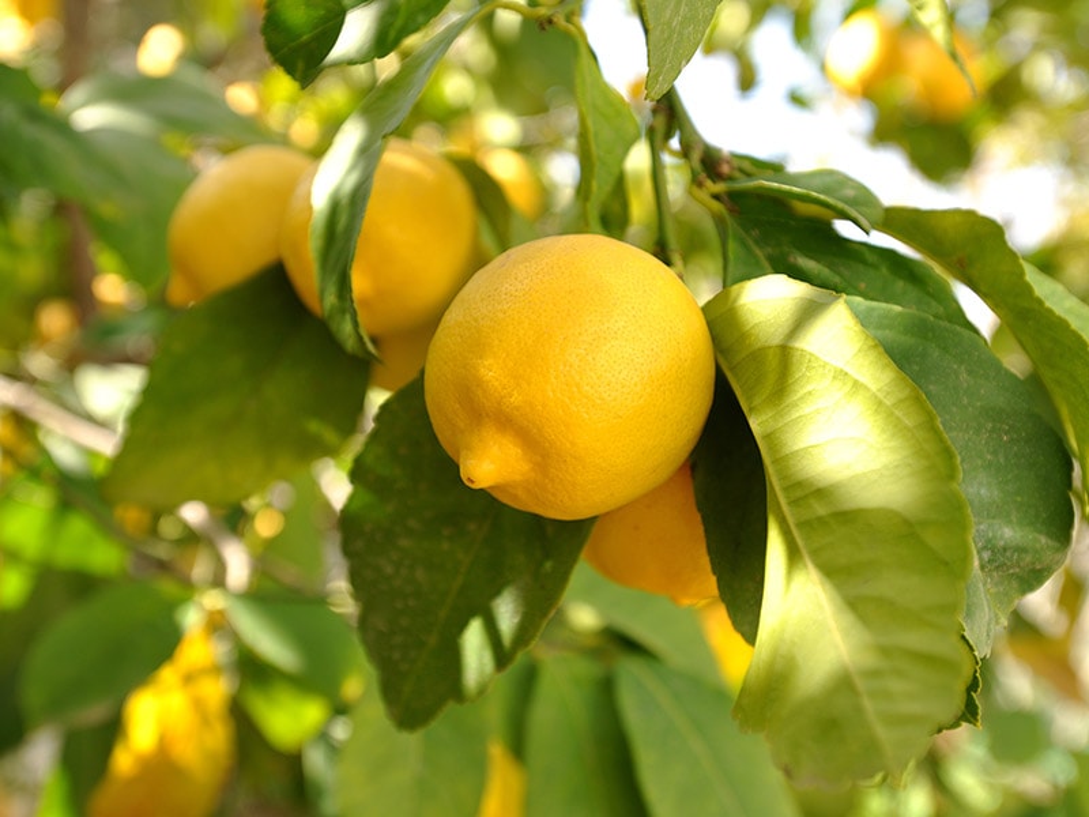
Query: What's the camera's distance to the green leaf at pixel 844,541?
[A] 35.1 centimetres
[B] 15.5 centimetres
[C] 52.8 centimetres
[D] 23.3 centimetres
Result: [A] 35.1 centimetres
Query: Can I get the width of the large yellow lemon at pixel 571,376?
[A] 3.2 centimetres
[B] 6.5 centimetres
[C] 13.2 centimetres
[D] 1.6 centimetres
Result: [B] 6.5 centimetres
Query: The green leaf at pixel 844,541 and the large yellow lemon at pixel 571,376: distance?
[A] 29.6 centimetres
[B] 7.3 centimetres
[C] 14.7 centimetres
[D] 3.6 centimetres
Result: [B] 7.3 centimetres
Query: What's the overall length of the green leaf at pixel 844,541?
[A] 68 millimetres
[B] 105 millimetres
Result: [B] 105 millimetres
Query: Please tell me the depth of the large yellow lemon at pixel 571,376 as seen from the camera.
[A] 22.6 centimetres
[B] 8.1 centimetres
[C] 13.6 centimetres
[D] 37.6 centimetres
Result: [D] 37.6 centimetres
